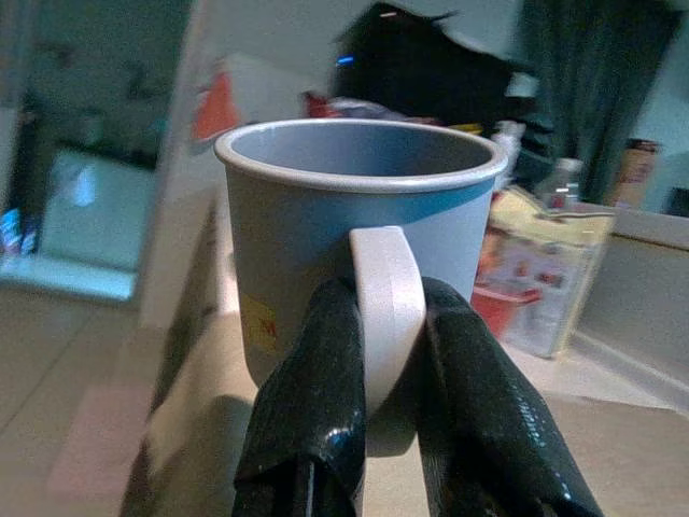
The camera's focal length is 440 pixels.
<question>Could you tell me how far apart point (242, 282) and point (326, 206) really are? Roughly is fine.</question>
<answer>5 cm.</answer>
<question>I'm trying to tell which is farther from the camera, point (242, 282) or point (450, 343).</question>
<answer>Point (242, 282).</answer>
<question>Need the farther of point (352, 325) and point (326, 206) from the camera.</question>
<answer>Point (326, 206).</answer>
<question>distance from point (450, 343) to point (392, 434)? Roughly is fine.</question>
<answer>2 cm.</answer>
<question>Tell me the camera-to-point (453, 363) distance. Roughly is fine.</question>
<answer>7 cm.</answer>
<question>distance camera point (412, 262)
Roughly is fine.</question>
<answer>8 cm.</answer>
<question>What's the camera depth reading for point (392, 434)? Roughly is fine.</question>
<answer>8 cm.</answer>
